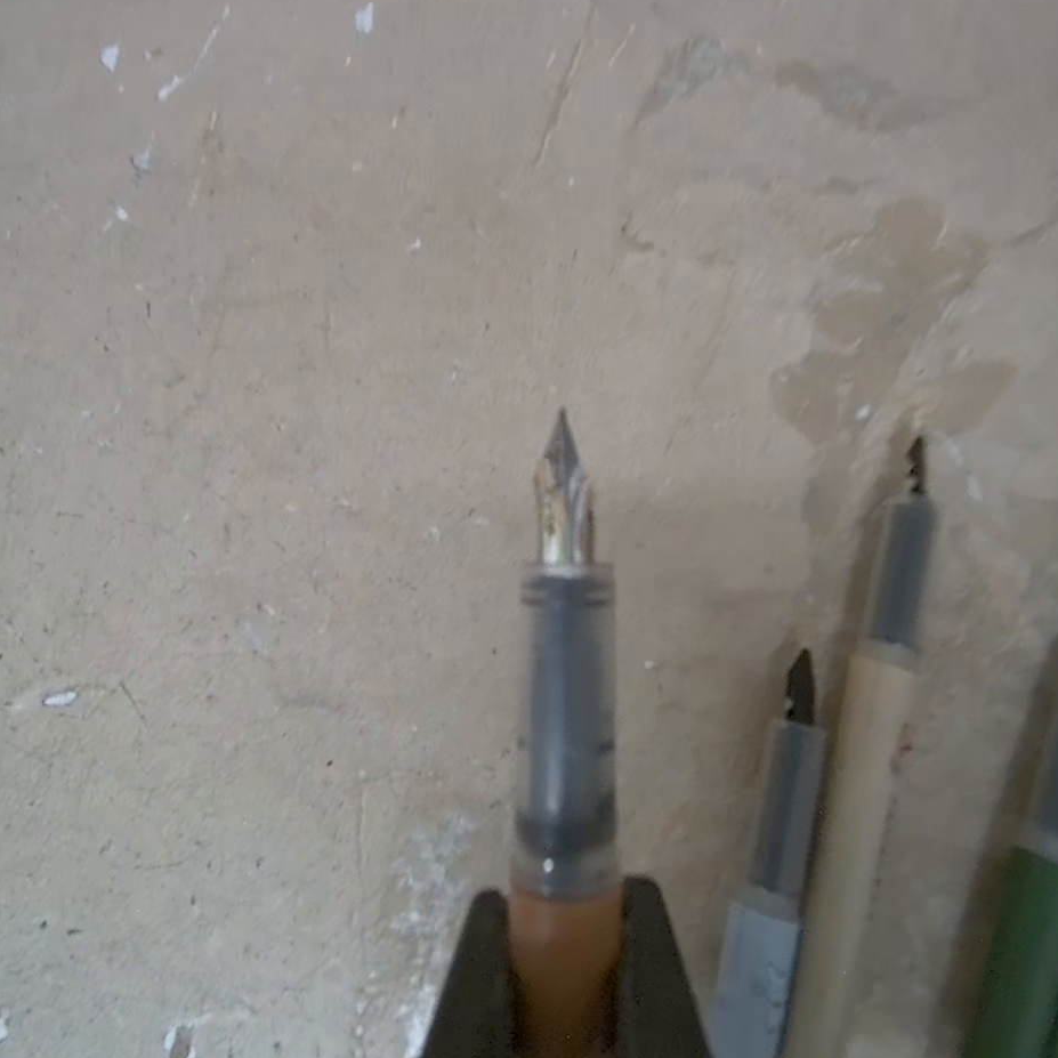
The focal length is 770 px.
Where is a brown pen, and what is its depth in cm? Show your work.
Position in the image: (563, 901)
Edge pixels: (516, 799), (614, 799)
Apparent size = 614 - 516 = 98 px
Actual size ≈ 1.0 cm
Distance = focal length · actual size / apparent size = 770 · 1.0 / 98 = 7.9 cm
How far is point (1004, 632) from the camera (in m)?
0.148
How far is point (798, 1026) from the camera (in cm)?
13.4
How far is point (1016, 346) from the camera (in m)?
0.161
